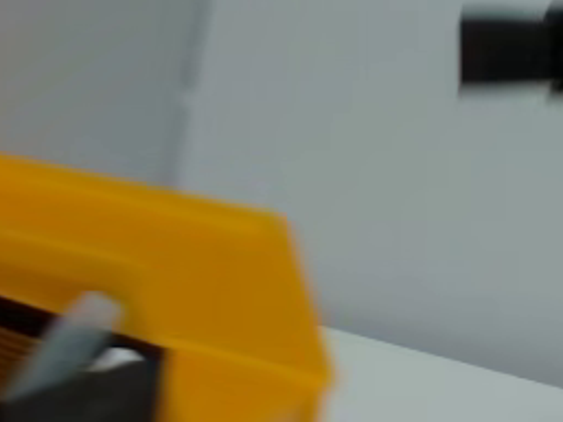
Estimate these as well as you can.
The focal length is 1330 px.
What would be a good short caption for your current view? Blurry orange object by a grey wall
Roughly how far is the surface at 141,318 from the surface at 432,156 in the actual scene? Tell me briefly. approx 48.8 centimeters
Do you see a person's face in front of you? No, there isn't one.
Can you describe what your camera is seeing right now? A blurry close-up shows an orange-yellow, box-like object with dark and grey items at its lower left, in front of a plain pale grey wall and a white surface.
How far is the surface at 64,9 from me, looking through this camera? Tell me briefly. Depth: 76.2 centimeters.
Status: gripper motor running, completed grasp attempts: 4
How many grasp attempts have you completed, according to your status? I have completed 4 grasp attempts.
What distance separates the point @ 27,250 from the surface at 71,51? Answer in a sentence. I'd say 36.7 centimeters.
